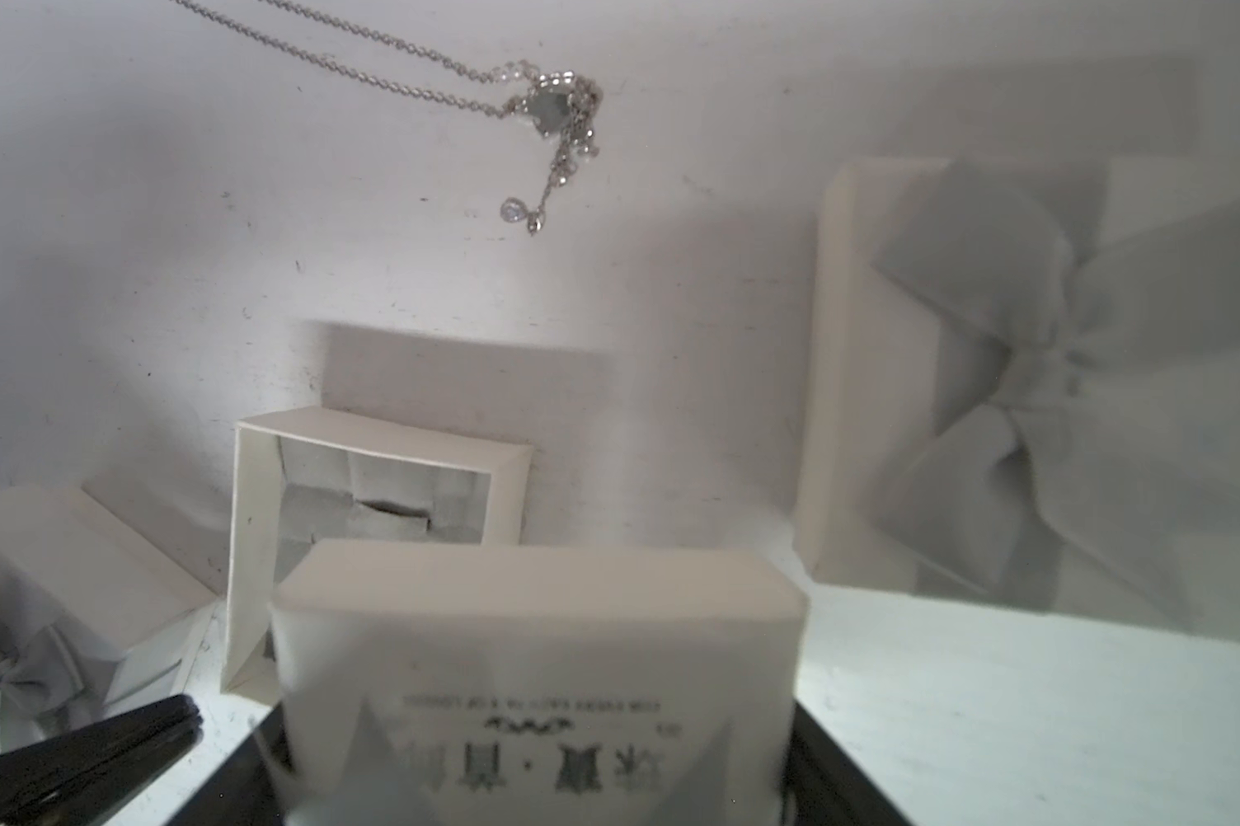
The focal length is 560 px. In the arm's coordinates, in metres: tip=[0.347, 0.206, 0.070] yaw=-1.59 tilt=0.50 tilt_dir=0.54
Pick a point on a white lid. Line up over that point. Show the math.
White lid: at (537, 609)
Going straight down, the gripper lands at: (542, 703)
Gap right in the image ≈ 0.005 m
Gap up in the image ≈ 0.024 m
Image right, in the arm's axes = (cos(yaw), sin(yaw)) = (cos(-1.59), sin(-1.59)) = (-0.019, -1.000)
Image up, in the arm's axes = (-sin(yaw), cos(yaw)) = (1.000, -0.019)
Move = gap right · image right + gap up · image up = 0.005 · (-0.019, -1.000) + 0.024 · (1.000, -0.019) = (0.024, -0.005) m
New position = tip + move = (0.347, 0.206) + (0.024, -0.005) = (0.371, 0.201) m
Length of the move = √(0.024² + (-0.005)²) = 0.025 m
Lined up before the move (within 0.02 m)? 0.025 ≥ 0.02, so no
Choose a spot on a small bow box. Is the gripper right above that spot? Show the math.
Small bow box: at (44, 582)
Going straight down, the gripper lands at: (542, 703)
Gap right in the image ≈ -0.157 m
Gap up in the image ≈ -0.007 m, after correcting for the viewing angle (in raw pixels, the point is above the landing spot)
Image right, in the arm's axes = (cos(yaw), sin(yaw)) = (cos(-1.59), sin(-1.59)) = (-0.019, -1.000)
Image up, in the arm's axes = (-sin(yaw), cos(yaw)) = (1.000, -0.019)
Move = gap right · image right + gap up · image up = -0.157 · (-0.019, -1.000) + (-0.007) · (1.000, -0.019) = (-0.004, 0.157) m
New position = tip + move = (0.347, 0.206) + (-0.004, 0.157) = (0.343, 0.363) m
Length of the move = √((-0.004)² + 0.157²) = 0.157 m
Lined up (within 0.02 m)? 0.157 ≥ 0.02, so no
